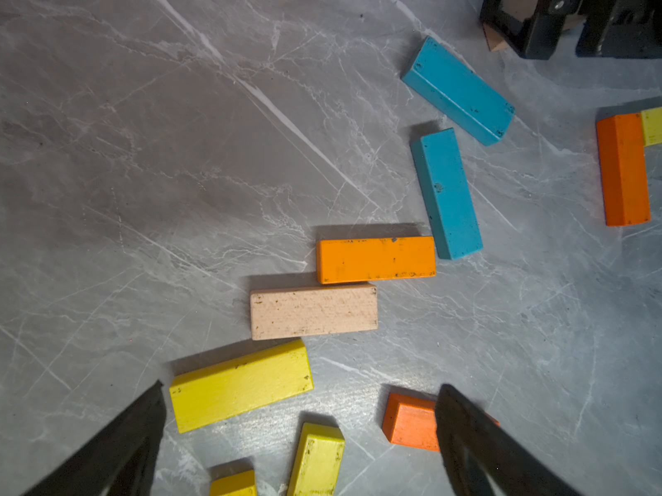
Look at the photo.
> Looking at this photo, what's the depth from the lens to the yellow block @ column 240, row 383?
174 millimeters
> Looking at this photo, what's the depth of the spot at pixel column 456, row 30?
234 millimeters
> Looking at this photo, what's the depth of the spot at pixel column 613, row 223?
272 millimeters
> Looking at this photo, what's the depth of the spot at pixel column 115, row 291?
166 millimeters
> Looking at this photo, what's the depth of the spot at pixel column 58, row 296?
157 millimeters
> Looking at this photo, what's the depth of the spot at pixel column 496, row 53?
245 millimeters
